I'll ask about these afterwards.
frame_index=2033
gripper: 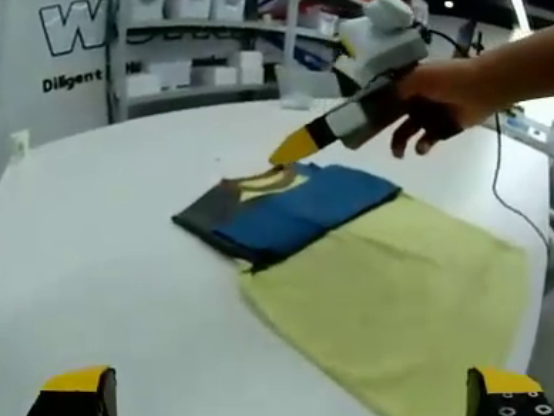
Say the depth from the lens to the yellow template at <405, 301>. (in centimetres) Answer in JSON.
{"value_cm": 27}
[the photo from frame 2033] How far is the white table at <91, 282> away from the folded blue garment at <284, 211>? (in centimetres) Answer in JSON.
{"value_cm": 25}
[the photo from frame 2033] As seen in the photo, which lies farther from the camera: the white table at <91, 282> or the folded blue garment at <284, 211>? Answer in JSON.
{"value": "folded blue garment"}
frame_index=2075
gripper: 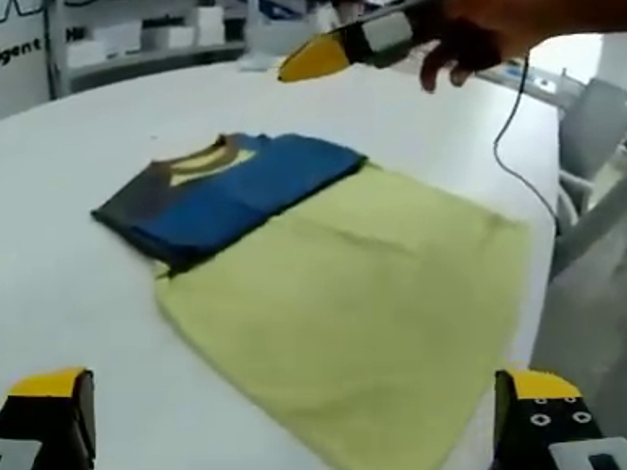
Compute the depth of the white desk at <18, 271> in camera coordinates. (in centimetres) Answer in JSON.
{"value_cm": 24}
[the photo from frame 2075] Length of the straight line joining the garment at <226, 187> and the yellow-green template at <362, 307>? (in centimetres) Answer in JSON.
{"value_cm": 21}
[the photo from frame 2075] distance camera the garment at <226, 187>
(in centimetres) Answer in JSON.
{"value_cm": 39}
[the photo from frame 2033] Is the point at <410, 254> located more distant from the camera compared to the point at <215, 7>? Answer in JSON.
{"value": false}
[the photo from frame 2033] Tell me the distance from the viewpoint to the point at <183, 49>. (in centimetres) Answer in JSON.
{"value_cm": 247}
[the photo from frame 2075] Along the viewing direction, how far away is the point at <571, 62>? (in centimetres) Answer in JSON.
{"value_cm": 375}
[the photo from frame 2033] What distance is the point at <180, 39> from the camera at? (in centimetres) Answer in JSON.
{"value_cm": 240}
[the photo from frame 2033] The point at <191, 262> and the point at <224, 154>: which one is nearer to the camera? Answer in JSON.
{"value": "point at <191, 262>"}
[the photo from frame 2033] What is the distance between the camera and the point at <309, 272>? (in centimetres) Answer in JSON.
{"value_cm": 30}
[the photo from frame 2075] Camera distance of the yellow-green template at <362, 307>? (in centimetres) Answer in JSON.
{"value_cm": 27}
